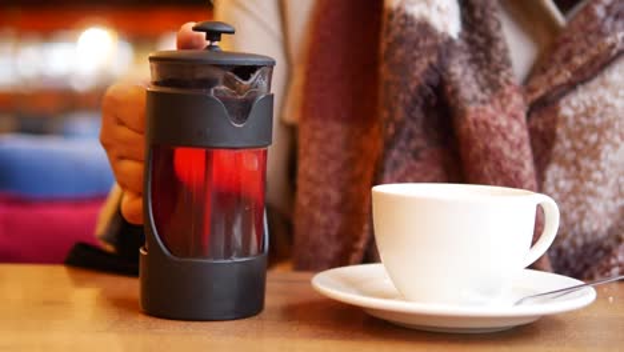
Along the camera's viewing axis, the white saucer is 893 mm out.
Taking depth into account, the french press at (207, 182) and the black lid of french press at (214, 50) are 77 mm apart.
Measured from the camera, the white coffee cup is 907 mm away.
A straight line from the white coffee cup at (458, 239) to the white saucer at (443, 315) would be 45 mm long.
